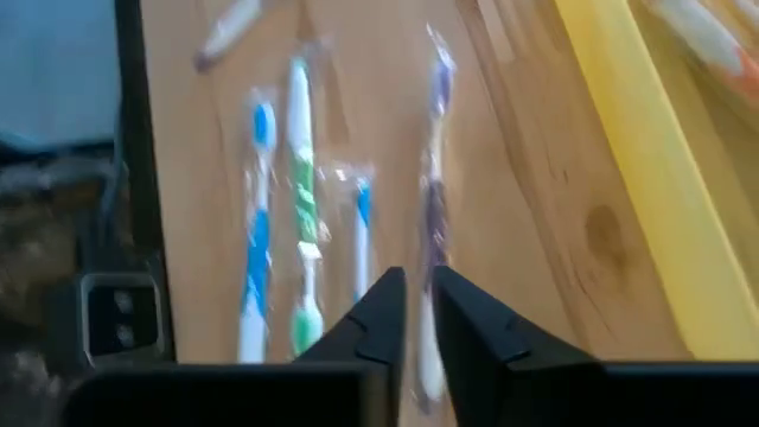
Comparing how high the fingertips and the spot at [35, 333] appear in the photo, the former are higher.
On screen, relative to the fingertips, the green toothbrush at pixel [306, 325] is lower.
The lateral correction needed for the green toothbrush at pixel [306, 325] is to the left.
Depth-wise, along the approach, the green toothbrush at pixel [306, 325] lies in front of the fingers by 7.2 centimetres.
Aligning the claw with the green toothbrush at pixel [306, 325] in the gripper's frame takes 5.3 centimetres to the left and 7.1 centimetres down.
